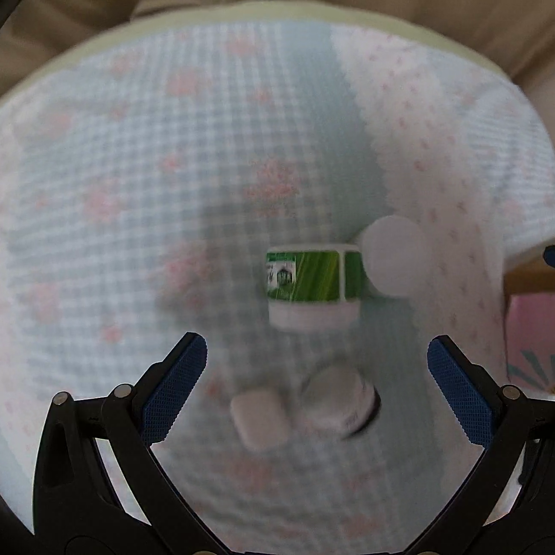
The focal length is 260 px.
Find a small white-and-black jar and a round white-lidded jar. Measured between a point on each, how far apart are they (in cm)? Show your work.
Small white-and-black jar: at (340, 404), depth ≈ 18.7 cm
Round white-lidded jar: at (392, 261), depth ≈ 20.6 cm
Difference in the image plane ≈ 12.1 cm
Depth difference = 20.6 − 18.7 = 1.9 cm
Total distance = √(difference in the image plane² + depth difference²) = √(12.1² + 1.9²) = 12.2 cm
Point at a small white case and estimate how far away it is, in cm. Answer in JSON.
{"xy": [258, 420], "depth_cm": 19.0}
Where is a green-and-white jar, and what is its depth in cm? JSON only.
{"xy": [312, 288], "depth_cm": 16.4}
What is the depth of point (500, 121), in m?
0.366
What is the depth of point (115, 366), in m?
0.164
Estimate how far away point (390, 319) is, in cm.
24.0
